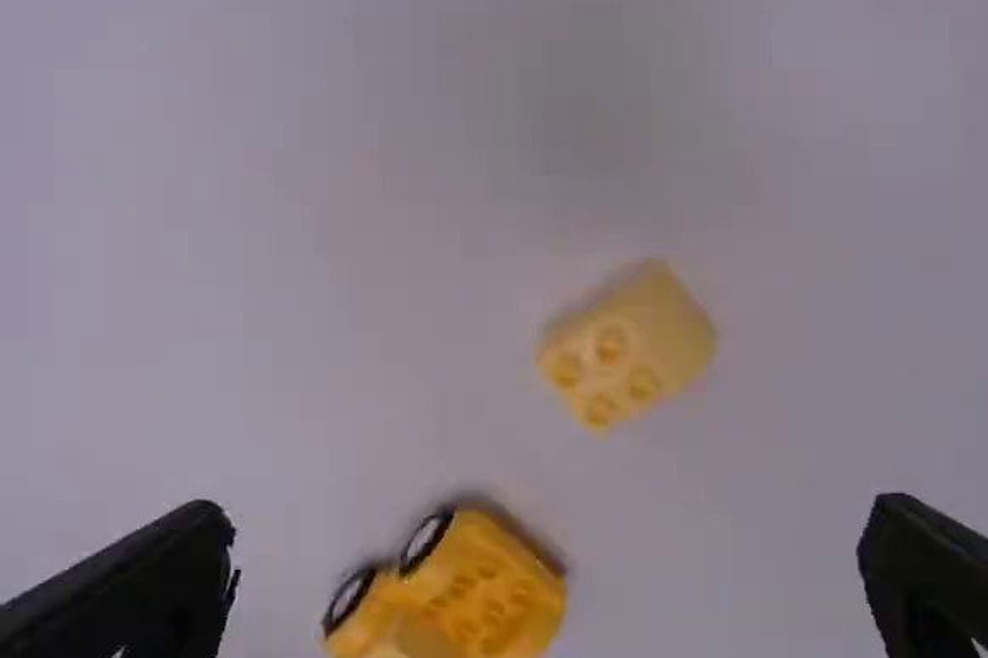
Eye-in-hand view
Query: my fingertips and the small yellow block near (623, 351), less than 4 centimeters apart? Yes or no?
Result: No
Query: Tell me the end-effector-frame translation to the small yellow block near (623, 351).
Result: Right by 2.2 centimeters, down by 2.9 centimeters, forward by 9.9 centimeters
